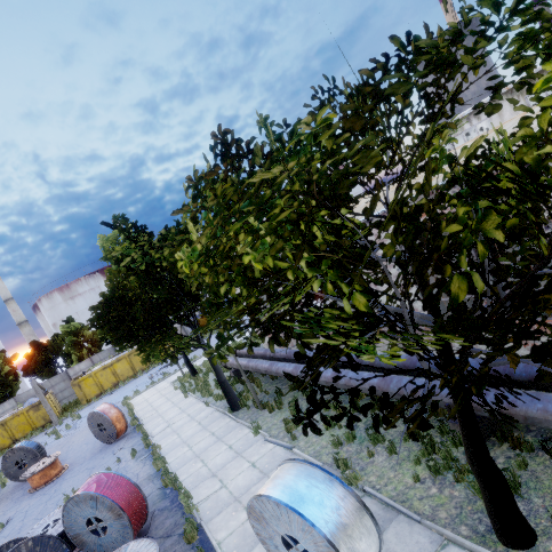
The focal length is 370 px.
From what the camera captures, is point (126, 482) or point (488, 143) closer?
point (488, 143)

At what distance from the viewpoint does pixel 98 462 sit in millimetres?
16615

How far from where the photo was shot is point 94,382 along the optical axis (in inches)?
1382

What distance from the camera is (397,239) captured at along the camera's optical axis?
121 inches

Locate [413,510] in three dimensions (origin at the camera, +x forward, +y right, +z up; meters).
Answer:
(6.58, 2.54, -4.38)

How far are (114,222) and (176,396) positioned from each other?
38.4 ft

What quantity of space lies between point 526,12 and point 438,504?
7.10 m

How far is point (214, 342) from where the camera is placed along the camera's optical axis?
34.7 meters

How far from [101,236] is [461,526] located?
2238 cm

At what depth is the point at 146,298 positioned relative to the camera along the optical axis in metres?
12.1

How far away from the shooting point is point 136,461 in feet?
48.1

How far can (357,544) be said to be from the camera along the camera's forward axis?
5.00 metres

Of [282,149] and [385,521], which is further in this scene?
[385,521]

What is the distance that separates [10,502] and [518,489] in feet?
72.2

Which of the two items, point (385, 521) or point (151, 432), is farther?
point (151, 432)

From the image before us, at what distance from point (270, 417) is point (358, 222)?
35.8 feet

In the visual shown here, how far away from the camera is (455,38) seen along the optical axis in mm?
3178

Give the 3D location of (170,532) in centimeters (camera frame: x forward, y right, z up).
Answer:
(894, -281, -684)

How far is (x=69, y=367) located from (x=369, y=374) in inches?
1785

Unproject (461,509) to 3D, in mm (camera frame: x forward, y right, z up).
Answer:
(6211, 3204, -4080)

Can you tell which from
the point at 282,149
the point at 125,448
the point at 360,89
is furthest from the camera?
the point at 125,448

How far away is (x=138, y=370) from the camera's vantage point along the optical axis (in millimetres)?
36605

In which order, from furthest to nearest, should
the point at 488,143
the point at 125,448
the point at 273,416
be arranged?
the point at 125,448 > the point at 273,416 > the point at 488,143
